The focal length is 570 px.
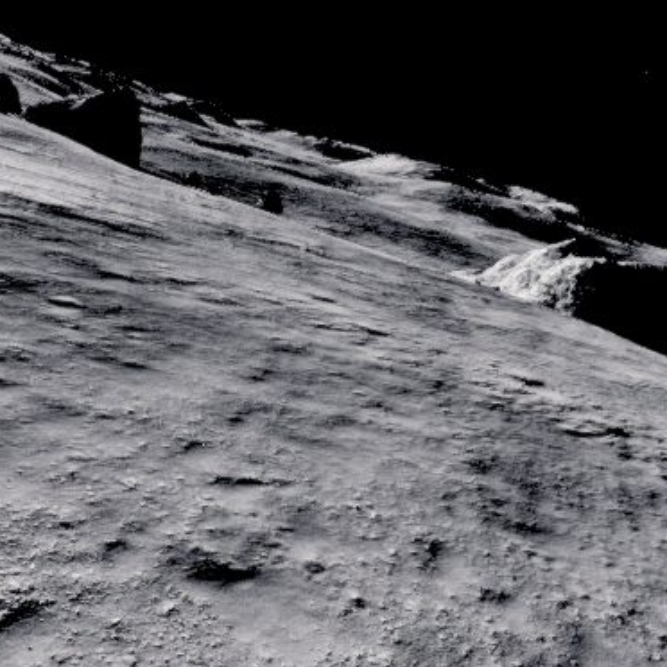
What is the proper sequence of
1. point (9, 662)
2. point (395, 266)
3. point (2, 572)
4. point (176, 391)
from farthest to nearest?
point (395, 266)
point (176, 391)
point (2, 572)
point (9, 662)

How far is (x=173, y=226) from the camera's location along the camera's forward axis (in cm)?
2533

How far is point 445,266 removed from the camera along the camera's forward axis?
7977 centimetres

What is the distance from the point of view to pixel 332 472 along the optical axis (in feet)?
32.6

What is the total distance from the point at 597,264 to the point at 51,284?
38.5 m

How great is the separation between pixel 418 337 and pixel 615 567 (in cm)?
1143

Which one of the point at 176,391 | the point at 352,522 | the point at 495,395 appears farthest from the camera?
the point at 495,395

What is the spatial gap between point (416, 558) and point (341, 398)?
17.0 feet

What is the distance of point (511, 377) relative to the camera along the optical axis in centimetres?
1972

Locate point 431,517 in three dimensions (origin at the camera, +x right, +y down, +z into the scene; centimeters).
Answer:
(160, 307, 964)

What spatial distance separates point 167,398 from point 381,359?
7.97 meters

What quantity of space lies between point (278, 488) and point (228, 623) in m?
2.90

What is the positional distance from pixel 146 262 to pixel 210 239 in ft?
23.3

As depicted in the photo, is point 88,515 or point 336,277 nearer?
point 88,515

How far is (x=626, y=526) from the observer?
11.9 meters

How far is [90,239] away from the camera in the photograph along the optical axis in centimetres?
1899

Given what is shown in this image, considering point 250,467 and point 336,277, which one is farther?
point 336,277

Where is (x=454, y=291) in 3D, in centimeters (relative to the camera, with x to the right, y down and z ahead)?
(663, -231, 3246)

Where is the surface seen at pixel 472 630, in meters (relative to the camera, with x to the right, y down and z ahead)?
(1.74, 3.77, 7.36)

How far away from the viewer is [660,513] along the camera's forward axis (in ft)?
42.7

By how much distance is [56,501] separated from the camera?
22.8 feet

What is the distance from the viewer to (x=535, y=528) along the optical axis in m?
10.5

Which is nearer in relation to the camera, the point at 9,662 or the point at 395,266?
the point at 9,662
